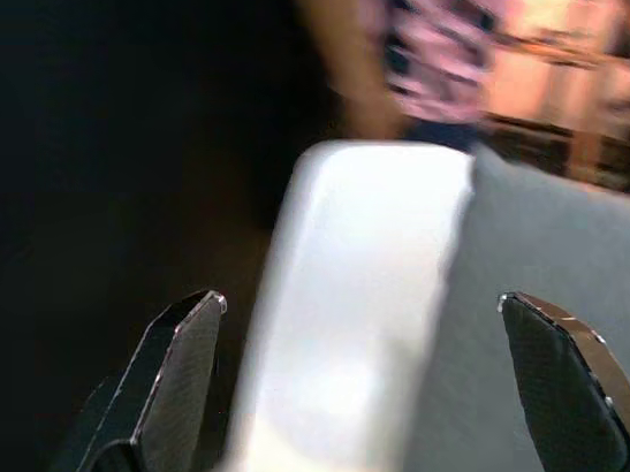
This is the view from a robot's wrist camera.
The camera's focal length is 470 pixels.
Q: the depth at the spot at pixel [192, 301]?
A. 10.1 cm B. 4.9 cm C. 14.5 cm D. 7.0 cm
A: A. 10.1 cm
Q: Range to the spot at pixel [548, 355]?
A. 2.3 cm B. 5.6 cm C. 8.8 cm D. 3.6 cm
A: C. 8.8 cm
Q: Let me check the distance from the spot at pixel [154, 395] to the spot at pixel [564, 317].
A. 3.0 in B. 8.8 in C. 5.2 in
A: A. 3.0 in
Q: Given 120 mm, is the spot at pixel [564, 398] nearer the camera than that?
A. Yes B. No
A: A. Yes
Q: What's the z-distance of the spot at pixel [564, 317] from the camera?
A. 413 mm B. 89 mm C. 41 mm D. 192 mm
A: B. 89 mm
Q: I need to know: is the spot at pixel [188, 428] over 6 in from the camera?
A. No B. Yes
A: A. No
